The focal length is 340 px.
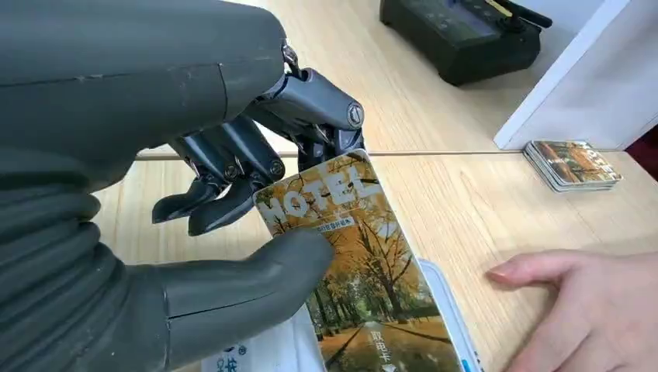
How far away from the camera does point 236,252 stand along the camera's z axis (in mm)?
174

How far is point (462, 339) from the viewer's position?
164mm

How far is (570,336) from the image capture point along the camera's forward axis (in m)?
0.17

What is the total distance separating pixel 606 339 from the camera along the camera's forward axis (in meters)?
0.16

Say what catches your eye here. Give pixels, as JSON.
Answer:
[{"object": "hotel card", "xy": [353, 263]}]

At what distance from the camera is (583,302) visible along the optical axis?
174 mm

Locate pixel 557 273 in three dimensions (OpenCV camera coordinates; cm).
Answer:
(13.2, 4.9, 19.3)

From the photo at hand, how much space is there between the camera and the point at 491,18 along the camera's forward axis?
36.0 cm

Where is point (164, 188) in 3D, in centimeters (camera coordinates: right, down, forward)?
(-9.2, 0.0, 19.0)

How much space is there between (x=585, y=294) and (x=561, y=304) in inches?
0.52

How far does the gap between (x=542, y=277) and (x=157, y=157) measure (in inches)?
9.46

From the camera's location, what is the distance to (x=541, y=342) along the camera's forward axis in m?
0.17

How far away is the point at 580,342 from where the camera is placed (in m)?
0.16
